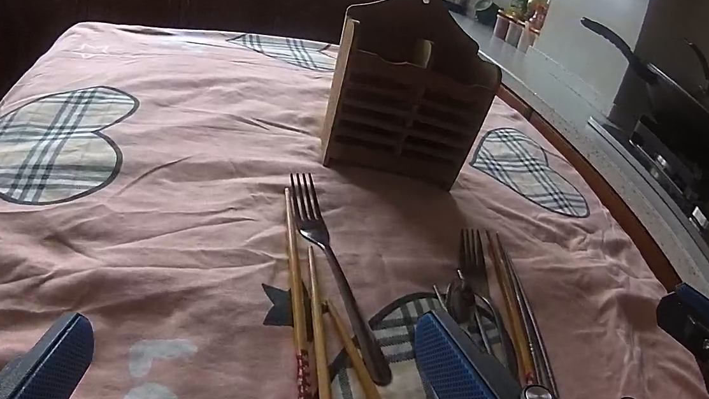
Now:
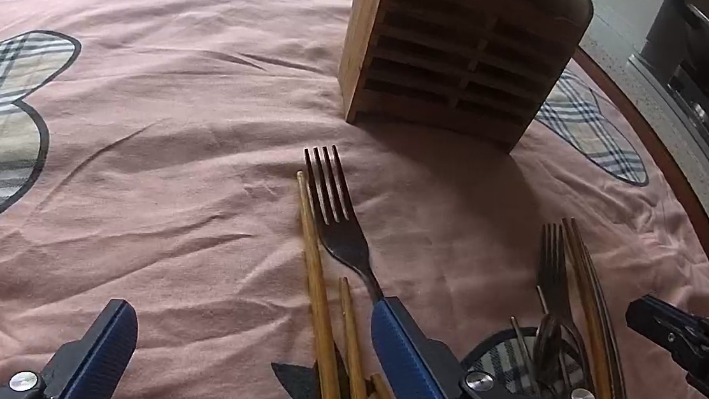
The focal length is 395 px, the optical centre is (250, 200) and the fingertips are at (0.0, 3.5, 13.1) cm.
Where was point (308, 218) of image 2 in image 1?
[290, 215]
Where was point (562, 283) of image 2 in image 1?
[480, 271]
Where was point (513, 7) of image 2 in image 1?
[437, 80]
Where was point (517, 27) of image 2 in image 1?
[444, 95]
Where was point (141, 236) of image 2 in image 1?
[185, 214]
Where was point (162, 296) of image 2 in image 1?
[197, 244]
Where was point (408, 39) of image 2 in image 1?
[363, 107]
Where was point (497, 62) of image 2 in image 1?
[428, 120]
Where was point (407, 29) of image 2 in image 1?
[361, 100]
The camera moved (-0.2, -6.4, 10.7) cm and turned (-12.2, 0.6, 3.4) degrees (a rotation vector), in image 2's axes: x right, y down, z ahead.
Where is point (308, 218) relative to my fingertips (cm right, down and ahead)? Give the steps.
In image 1: (290, 215)
Lens distortion: small
Corrected for the turn = (290, 215) rotated by (12.2, -0.6, -3.4) degrees = (285, 128)
Parallax in y = 128 - 218 = -90 px
Pixels from centre = 128 - 200 = -72 px
Depth = (focal length · move down - pixels from centre · move ahead) / parallax = (395 · (-6.4) - (-72) · 10.7) / (-90) = (-2528 - (-770.4)) / (-90) = -1757.6 / (-90) = 19.5 cm
Right of the camera = (x - centre x) · depth / focal length = (308 - 250) · 19.5 / 395 = 2.9 cm
Down from the camera = (y - centre y) · depth / focal length = (218 - 200) · 19.5 / 395 = 0.9 cm
Offset = (right, down, depth) - fingertips = (2.9, 0.9, 19.5) - (0.0, 3.5, 13.1) = (2.9, -2.6, 6.4) cm
If I closed now, would that point be between the fingertips? no
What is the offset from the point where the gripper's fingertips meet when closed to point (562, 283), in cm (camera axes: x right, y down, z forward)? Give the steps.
In image 1: (480, 271)
Lens distortion: too large to triangulate
Depth by eye ≈ 18.0 cm
Right of the camera ≈ 19.0 cm
Down from the camera ≈ 5.1 cm
Offset = (right, down, depth) - fingertips = (19.0, 5.1, 18.0) - (0.0, 3.5, 13.1) = (19.0, 1.6, 4.9) cm
If I closed now, would that point be between the fingertips? no
